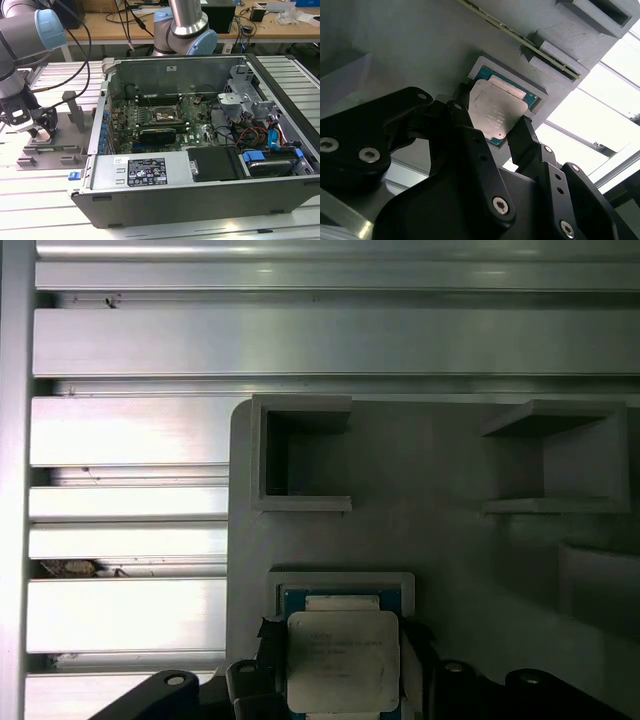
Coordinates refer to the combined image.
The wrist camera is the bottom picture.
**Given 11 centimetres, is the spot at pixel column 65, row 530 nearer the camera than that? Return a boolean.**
False

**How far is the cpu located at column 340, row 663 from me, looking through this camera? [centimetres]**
14.9

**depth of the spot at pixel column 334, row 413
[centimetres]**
13.5

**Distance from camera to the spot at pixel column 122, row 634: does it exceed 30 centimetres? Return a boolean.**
False

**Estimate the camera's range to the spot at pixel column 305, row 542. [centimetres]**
16.6

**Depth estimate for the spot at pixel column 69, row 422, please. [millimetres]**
172

